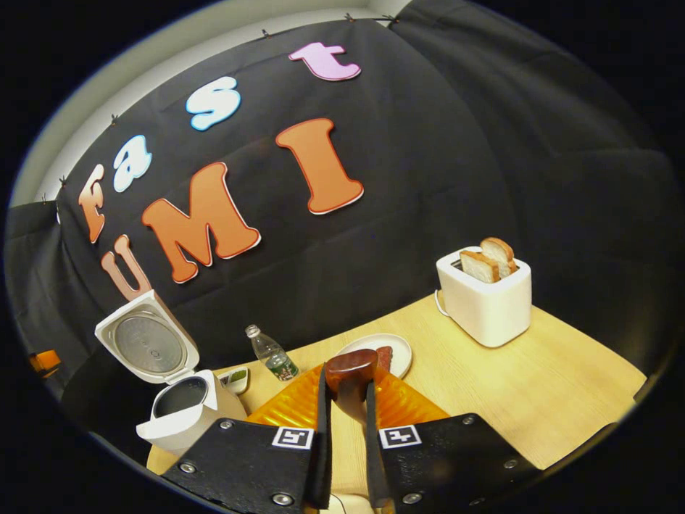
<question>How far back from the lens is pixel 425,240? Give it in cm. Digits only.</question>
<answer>63.6</answer>
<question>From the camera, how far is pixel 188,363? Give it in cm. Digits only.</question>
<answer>42.4</answer>
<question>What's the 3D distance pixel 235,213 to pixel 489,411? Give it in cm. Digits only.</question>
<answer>74.6</answer>
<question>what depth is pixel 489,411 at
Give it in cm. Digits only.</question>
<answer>21.5</answer>
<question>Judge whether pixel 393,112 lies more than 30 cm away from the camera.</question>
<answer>Yes.</answer>
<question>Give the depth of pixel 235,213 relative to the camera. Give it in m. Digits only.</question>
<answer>0.589</answer>
